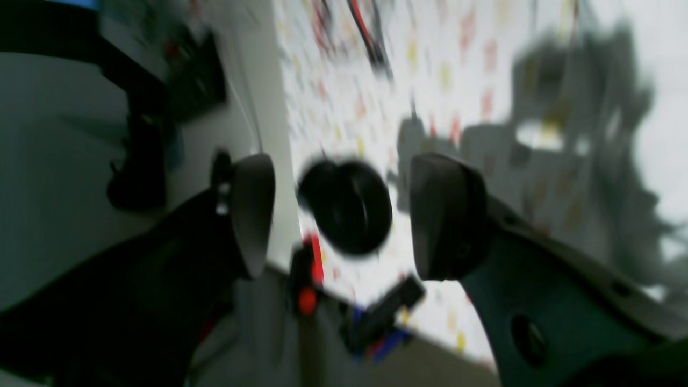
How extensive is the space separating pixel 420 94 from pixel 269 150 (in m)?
0.286

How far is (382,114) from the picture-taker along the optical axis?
0.810ft

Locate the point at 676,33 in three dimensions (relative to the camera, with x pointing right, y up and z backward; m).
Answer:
(0.132, 0.066, -0.114)

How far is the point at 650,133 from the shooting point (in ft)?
0.406

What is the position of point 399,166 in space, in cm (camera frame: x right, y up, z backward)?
(4.0, 2.4, -23.8)

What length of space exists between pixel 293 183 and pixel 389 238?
185mm

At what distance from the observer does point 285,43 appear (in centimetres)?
36.3

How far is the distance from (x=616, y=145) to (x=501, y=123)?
0.180 ft

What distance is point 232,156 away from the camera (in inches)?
23.49

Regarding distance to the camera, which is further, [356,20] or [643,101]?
[356,20]

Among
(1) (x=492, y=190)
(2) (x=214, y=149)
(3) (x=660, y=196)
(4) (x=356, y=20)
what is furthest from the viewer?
(2) (x=214, y=149)

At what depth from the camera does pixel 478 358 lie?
0.189 m

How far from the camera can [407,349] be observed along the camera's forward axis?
244 mm

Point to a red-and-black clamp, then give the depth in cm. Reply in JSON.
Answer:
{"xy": [308, 279], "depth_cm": 35.5}

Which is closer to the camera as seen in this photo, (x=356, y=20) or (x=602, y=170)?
(x=602, y=170)

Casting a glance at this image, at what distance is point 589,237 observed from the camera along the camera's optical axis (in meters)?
0.142

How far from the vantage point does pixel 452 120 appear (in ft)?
0.645

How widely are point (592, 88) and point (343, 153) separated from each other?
7.86 inches
